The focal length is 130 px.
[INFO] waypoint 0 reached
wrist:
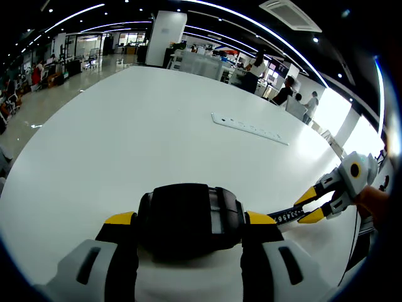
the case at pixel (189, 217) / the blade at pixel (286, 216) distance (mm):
152
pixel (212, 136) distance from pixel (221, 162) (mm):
72
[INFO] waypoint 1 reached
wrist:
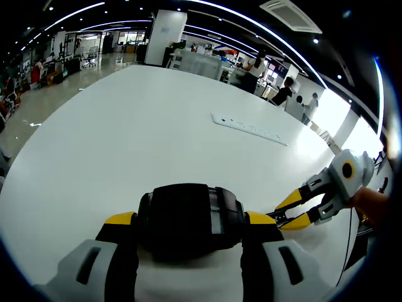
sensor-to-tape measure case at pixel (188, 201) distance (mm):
85
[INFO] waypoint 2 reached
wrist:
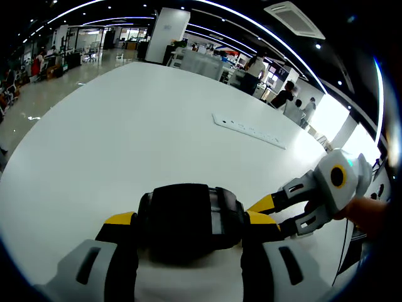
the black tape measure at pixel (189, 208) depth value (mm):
70
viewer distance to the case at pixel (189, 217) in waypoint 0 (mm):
76
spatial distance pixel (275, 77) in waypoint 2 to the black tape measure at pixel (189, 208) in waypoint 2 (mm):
4077
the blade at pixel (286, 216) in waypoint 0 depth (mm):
139
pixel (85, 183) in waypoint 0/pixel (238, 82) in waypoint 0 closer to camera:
pixel (85, 183) in waypoint 0
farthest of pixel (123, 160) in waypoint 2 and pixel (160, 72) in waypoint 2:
pixel (160, 72) in waypoint 2
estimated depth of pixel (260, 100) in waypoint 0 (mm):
811
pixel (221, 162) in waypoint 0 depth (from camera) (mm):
228
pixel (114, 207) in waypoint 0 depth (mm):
125
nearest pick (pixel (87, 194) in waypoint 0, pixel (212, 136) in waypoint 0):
pixel (87, 194) in waypoint 0
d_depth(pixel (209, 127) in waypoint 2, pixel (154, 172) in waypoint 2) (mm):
133
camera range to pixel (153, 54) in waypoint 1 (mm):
3959
